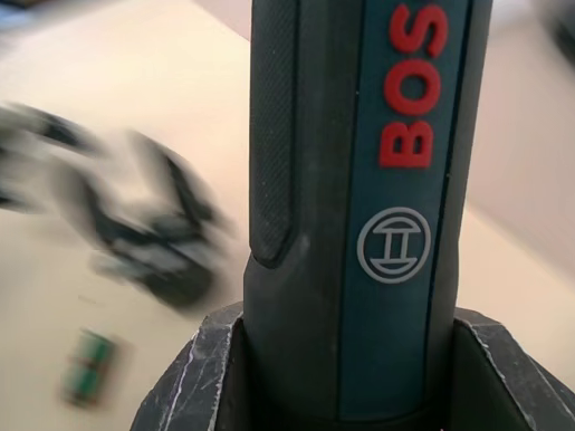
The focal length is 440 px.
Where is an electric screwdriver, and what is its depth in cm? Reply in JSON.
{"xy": [366, 86], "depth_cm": 5.7}
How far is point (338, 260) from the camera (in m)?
0.063
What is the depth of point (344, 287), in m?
0.064
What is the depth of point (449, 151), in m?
0.062
